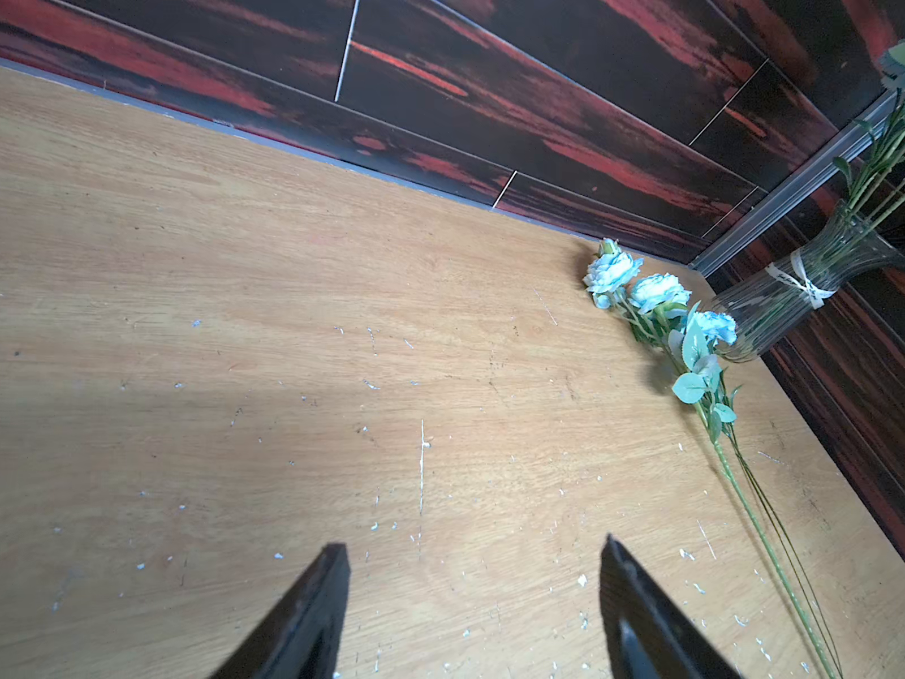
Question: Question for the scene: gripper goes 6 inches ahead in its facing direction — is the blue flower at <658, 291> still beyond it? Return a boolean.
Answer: True

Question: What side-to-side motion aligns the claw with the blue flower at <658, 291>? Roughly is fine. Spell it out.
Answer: Nine inches to the right

